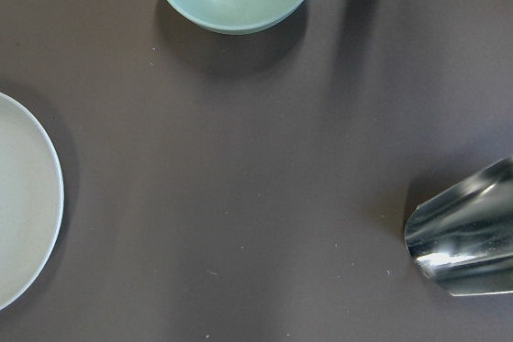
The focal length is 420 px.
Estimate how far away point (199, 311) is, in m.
0.346
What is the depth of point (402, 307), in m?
0.328
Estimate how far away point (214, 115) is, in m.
0.368
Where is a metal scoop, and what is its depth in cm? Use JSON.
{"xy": [459, 233], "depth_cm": 30.8}
